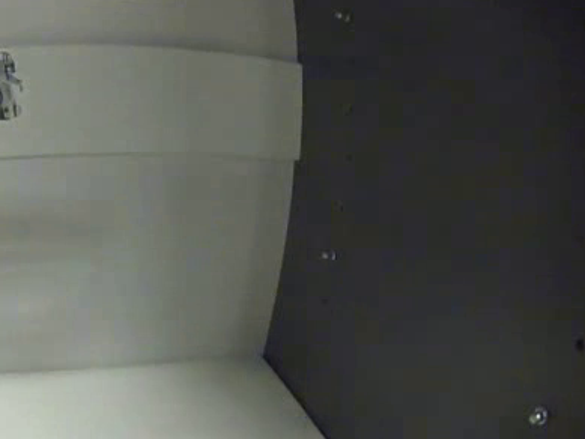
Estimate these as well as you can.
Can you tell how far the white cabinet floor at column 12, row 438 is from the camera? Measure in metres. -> Roughly 0.202 metres.
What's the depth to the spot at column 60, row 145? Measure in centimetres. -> The spot at column 60, row 145 sits about 24.4 centimetres away.
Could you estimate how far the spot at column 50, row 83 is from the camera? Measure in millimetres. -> That's 234 millimetres.
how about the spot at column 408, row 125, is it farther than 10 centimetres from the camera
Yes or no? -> Yes.
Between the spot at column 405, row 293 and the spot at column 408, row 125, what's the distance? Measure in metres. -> Close to 0.089 metres.
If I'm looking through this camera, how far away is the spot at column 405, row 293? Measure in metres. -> 0.232 metres from the camera.
